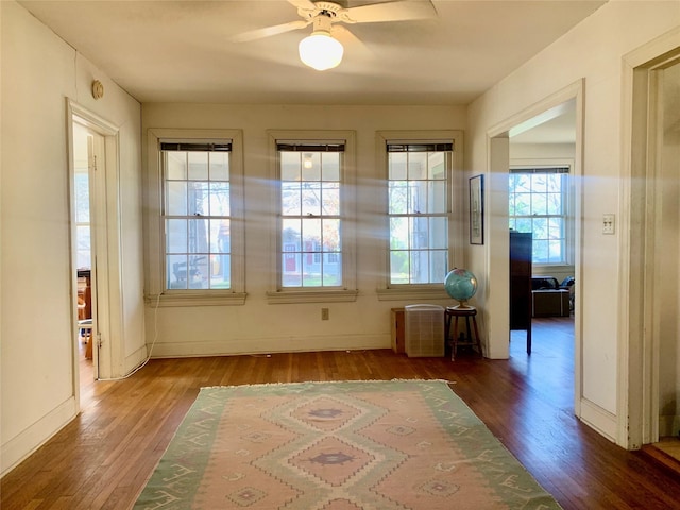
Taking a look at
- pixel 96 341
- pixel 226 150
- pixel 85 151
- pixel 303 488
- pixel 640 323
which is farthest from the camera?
pixel 85 151

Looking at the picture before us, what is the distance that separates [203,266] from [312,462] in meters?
2.88

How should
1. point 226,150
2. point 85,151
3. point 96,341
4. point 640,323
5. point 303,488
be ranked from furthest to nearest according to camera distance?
point 85,151
point 226,150
point 96,341
point 640,323
point 303,488

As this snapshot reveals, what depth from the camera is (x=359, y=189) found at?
15.9 ft

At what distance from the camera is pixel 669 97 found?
8.55 feet

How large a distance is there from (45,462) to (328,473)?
5.26 feet

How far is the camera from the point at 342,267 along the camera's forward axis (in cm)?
487

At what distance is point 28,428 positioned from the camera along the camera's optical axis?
254cm

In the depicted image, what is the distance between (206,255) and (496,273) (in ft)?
10.0

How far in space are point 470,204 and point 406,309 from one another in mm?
1392

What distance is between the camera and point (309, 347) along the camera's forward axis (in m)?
4.80

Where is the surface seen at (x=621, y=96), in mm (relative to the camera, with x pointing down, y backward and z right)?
(-933, -2547, 1651)

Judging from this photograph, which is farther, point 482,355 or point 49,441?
point 482,355

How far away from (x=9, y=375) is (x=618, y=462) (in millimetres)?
3398

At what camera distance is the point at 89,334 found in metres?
5.06

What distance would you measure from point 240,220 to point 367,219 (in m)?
1.39

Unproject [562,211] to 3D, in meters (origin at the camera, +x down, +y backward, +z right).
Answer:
(-0.72, -7.23, 3.71)

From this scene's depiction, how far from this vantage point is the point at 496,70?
379cm

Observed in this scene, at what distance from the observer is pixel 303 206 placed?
483 centimetres

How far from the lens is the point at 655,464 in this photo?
7.71 feet

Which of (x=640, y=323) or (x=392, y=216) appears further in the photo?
(x=392, y=216)

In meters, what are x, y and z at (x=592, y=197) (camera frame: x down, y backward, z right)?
(-0.38, -2.82, 1.64)

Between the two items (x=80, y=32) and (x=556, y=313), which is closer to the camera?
(x=80, y=32)
